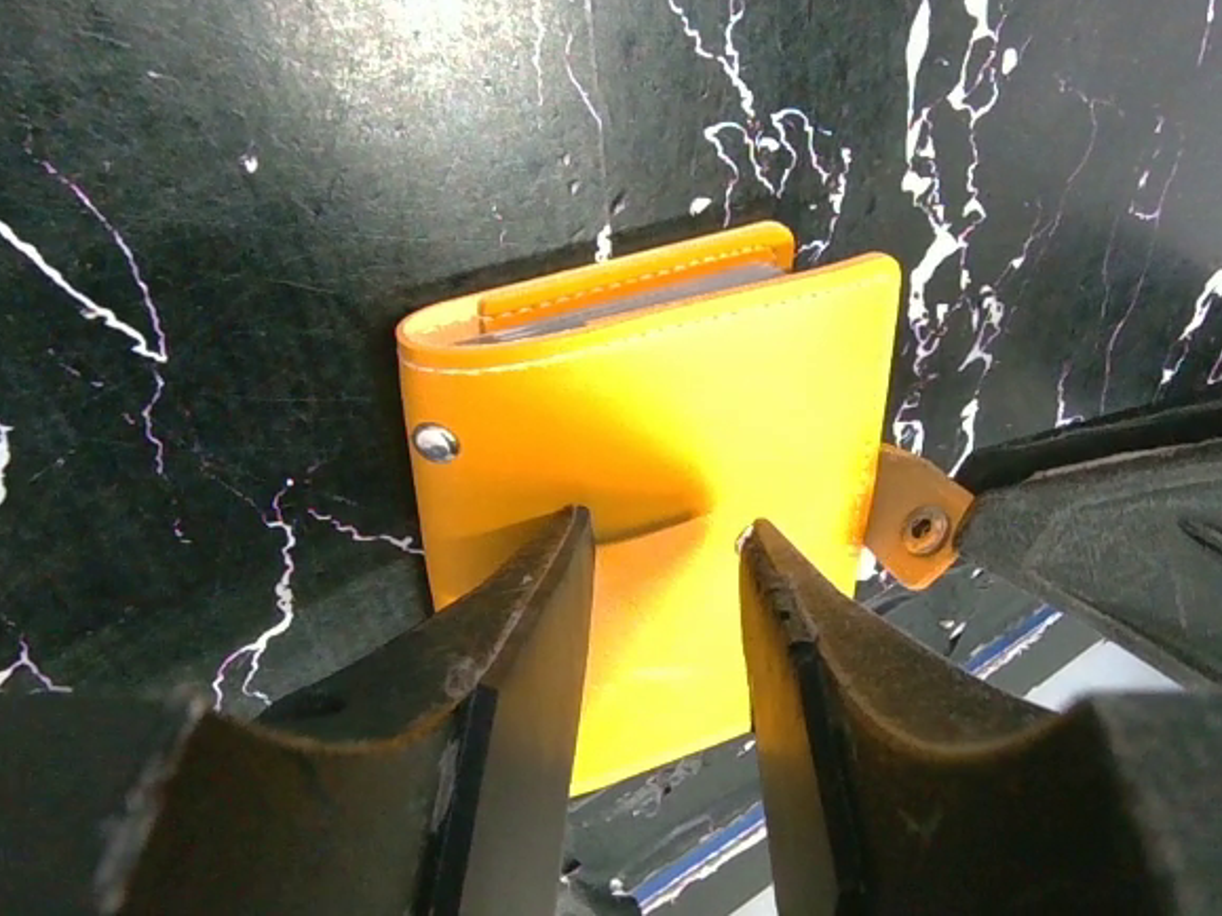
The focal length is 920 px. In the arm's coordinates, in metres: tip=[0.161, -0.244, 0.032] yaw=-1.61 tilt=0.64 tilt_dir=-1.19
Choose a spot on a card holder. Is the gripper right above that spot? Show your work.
Card holder: pixel (646, 387)
Where the gripper would land: (648, 517)
Offset right in the picture ≈ 0.001 m
Offset up in the picture ≈ 0.025 m
Picture right, in the arm's axes = (cos(yaw), sin(yaw)) = (cos(-1.61), sin(-1.61)) = (-0.039, -0.999)
Picture up, in the arm's axes = (-sin(yaw), cos(yaw)) = (0.999, -0.039)
Move = offset right * picture right + offset up * picture up = 0.001 * (-0.039, -0.999) + 0.025 * (0.999, -0.039) = (0.025, -0.002) m
New position = tip + move = (0.161, -0.244) + (0.025, -0.002) = (0.186, -0.246) m
Length of the move = sqrt(0.025^2 + (-0.002)^2) = 0.025 m
Lined up (within 0.02 m)? 0.025 >= 0.02, so no
